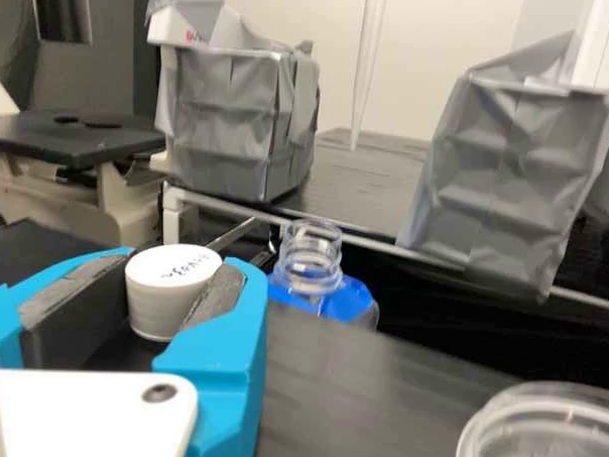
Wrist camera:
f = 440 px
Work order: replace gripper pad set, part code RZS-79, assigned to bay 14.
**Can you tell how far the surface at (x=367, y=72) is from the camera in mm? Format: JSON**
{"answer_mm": 274}

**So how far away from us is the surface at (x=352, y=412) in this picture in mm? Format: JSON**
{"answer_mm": 162}

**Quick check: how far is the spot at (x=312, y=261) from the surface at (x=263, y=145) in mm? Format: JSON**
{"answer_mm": 128}

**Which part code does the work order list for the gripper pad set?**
RZS-79

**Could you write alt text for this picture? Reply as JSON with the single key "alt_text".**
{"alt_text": "A blue gripper holds a white cap with handwriting on it above a dark surface, near a clear open-necked container and objects wrapped in grey covering."}

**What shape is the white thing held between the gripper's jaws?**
It is a short, round cylinder with a flat top.

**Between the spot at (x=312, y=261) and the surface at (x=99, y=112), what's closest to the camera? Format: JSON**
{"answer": "spot at (x=312, y=261)"}

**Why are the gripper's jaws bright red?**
They aren't red; the jaws are bright blue with dark grey pads on the inside.

